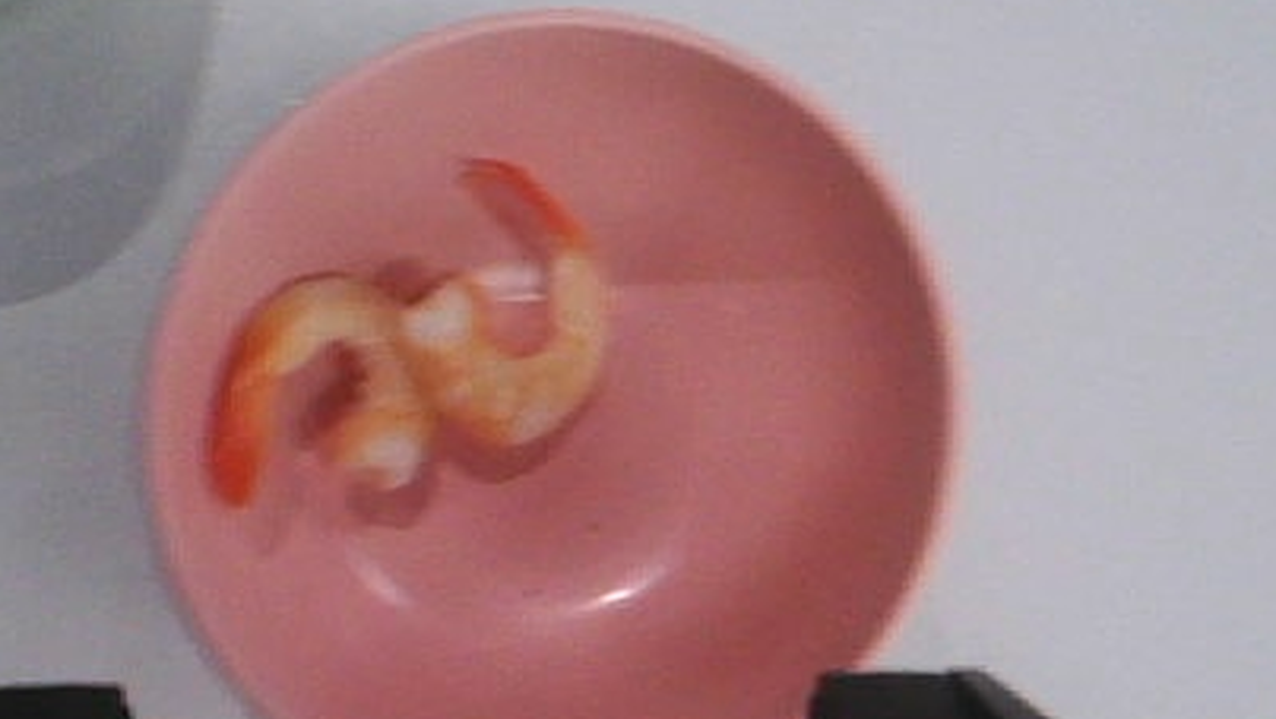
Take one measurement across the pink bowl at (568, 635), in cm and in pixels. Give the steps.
Real size ≈ 13.6 cm
Opposite edges: (264, 711), (828, 125)
Apparent size = √((828 − 264)² + (711 − 125)²) = 813 px
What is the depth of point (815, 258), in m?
0.282
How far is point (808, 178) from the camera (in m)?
0.275
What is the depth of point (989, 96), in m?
0.333
